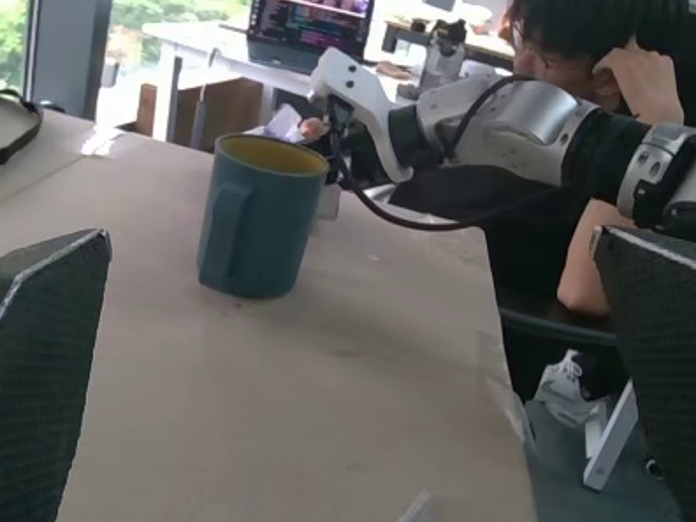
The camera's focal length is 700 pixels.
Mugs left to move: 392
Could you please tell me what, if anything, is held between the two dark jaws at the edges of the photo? Nothing, they are empty.
Work out whether the spot at pixel (558, 153) or the spot at pixel (290, 447) is the more distant one. spot at pixel (558, 153)
From the camera's viewpoint, is the person at pixel (589, 67) closer in than the spot at pixel (0, 290)? No
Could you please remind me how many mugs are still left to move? 392 mugs
If I drew a straight line from the person at pixel (589, 67) to the spot at pixel (338, 454), how long would it be in cm? Number only. 75.7
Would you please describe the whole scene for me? A teal mug with a yellowish inside stands on a pale table, with a white and black robot arm reaching in from the right behind it. A dark-haired person in black clothing sits beyond the arm with a hand raised to their head. In the background there are an open laptop on a white desk and bright windows with greenery outside.
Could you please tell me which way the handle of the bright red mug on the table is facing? The mug on the table is actually teal rather than bright red, and its handle faces toward the camera, slightly to the left.
Of the two, the spot at pixel (338, 454) and the spot at pixel (642, 55), which is closest to the camera? spot at pixel (338, 454)
